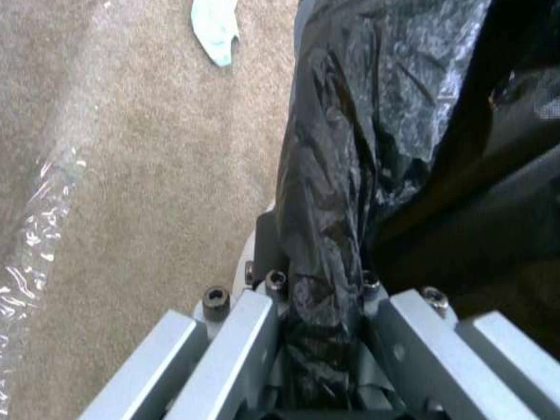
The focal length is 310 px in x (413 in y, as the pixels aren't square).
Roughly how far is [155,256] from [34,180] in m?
0.134

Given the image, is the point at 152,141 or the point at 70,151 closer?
the point at 70,151

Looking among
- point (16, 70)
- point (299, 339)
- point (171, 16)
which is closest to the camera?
point (299, 339)

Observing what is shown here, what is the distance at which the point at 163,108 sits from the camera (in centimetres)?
40.2

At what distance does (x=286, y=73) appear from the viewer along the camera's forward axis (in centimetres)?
53.4

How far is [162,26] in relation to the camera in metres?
0.435

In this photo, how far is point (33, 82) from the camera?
0.333 m

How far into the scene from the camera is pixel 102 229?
1.080 ft

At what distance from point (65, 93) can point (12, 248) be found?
142 millimetres

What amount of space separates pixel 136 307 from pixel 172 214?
0.090 metres

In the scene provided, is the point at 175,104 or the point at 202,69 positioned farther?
the point at 202,69

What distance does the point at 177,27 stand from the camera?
44.7 cm

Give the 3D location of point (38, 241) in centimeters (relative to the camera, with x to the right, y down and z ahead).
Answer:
(-24.0, 2.4, 29.8)

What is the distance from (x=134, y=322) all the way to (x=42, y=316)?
81 mm

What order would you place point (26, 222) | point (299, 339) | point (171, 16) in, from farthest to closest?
point (171, 16), point (26, 222), point (299, 339)

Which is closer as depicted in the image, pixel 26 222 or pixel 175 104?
pixel 26 222

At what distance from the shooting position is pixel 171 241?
0.363 metres

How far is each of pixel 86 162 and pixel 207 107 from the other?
0.165 metres

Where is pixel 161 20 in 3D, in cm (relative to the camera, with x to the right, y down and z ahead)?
(-17.1, -20.5, 43.6)

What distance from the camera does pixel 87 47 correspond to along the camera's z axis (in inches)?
14.71

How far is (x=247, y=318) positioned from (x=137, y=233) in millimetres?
296

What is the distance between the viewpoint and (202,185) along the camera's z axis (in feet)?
1.314

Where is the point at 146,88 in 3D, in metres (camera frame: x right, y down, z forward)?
(-0.175, -0.119, 0.398)
